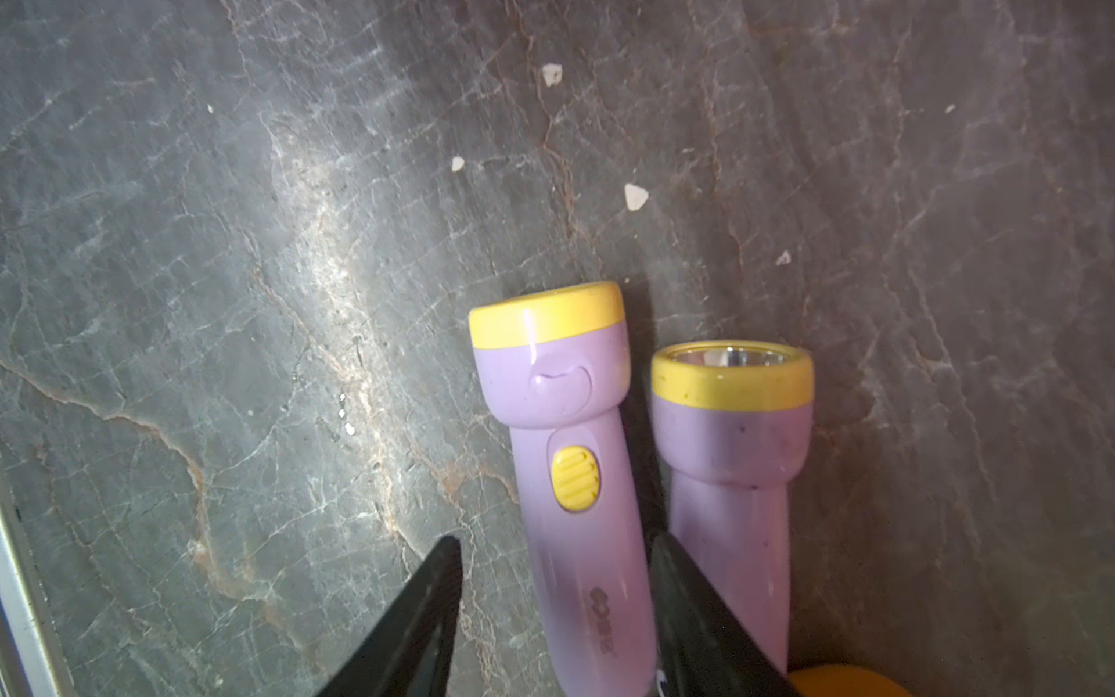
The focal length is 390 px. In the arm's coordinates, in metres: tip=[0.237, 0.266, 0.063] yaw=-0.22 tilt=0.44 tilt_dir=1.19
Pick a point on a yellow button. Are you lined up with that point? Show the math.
Yellow button: pixel (567, 459)
Spot straight below the gripper: (549, 535)
Error right in the image ~ 0.005 m
Error up in the image ~ 0.021 m
Image right, in the arm's axes = (cos(yaw), sin(yaw)) = (cos(-0.22), sin(-0.22)) = (0.976, -0.218)
Image up, in the arm's axes = (-sin(yaw), cos(yaw)) = (0.218, 0.976)
Move = error right * image right + error up * image up = 0.005 * (0.976, -0.218) + 0.021 * (0.218, 0.976) = (0.009, 0.019) m
Goal = tip + move = (0.237, 0.266) + (0.009, 0.019) = (0.246, 0.285) m
Length of the move = sqrt(0.009**2 + 0.019**2) = 0.021 m
Lined up (within 0.02 m)? 0.021 >= 0.02, so no
